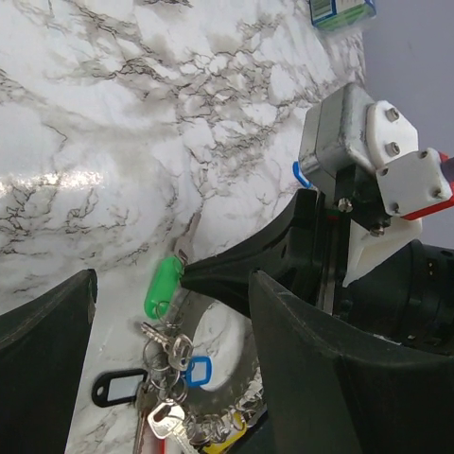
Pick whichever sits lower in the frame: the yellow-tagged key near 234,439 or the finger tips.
the yellow-tagged key near 234,439
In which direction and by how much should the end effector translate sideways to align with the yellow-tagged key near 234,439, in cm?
5.1 cm to the right
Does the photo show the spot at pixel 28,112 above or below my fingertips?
above
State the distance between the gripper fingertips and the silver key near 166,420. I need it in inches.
about 6.8 in
